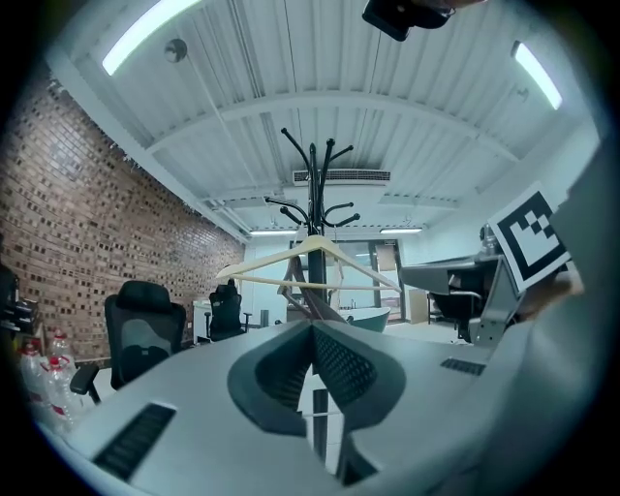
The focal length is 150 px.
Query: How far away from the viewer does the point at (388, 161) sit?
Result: 2.98 m.
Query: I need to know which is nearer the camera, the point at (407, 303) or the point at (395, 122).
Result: The point at (395, 122).
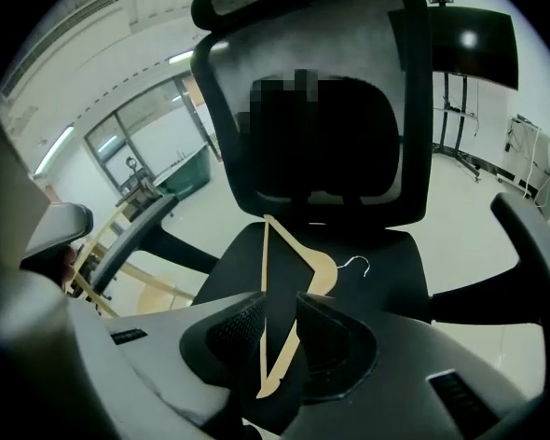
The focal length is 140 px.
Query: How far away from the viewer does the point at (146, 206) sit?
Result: 2.79 m.
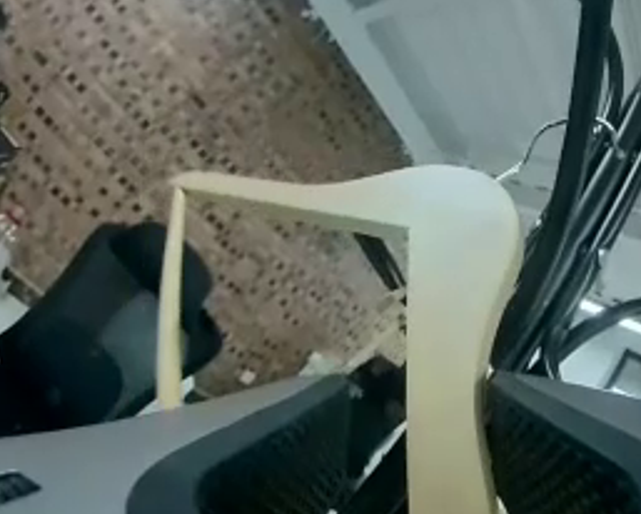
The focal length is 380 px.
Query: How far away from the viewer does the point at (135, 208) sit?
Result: 3.34 m.
